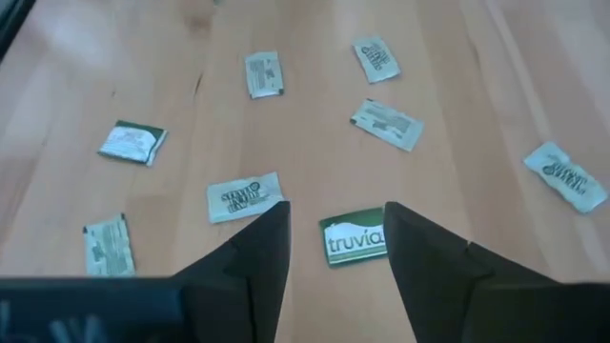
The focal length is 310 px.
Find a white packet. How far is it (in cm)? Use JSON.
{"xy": [242, 198], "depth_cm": 26.2}
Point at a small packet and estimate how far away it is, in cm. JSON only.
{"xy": [562, 174], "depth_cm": 25.8}
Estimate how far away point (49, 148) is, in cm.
29.4
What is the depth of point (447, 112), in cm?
29.2
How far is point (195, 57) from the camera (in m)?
0.338
